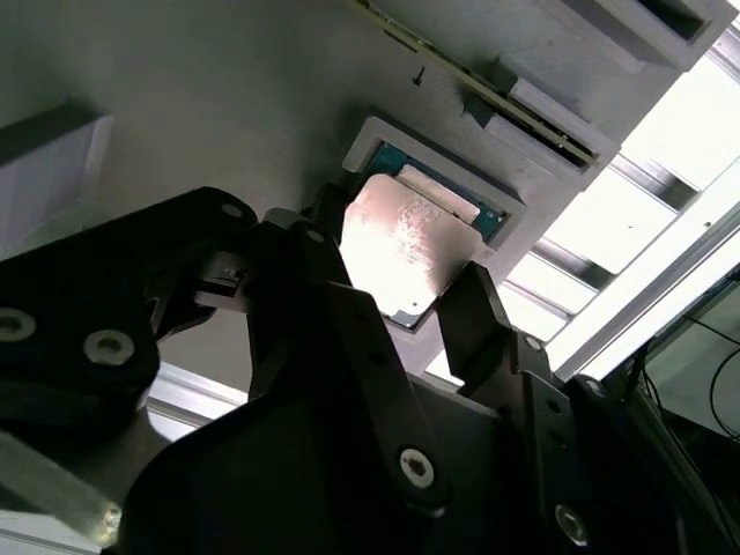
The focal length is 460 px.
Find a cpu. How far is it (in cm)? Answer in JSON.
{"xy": [406, 242], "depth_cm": 14.5}
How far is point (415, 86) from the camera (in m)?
0.134
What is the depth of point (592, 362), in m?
0.201
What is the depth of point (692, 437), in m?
1.432
